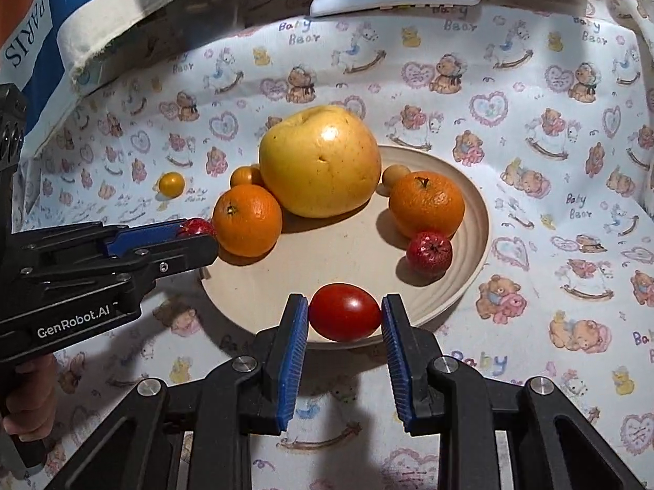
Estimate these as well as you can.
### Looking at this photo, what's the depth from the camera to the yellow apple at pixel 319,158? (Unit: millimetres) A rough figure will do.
Looks like 201 millimetres.

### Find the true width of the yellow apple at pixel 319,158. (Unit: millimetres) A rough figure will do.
Probably around 82 millimetres.

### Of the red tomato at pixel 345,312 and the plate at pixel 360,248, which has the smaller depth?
The red tomato is nearer.

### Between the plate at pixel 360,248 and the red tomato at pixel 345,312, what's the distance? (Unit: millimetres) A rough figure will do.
My estimate is 101 millimetres.

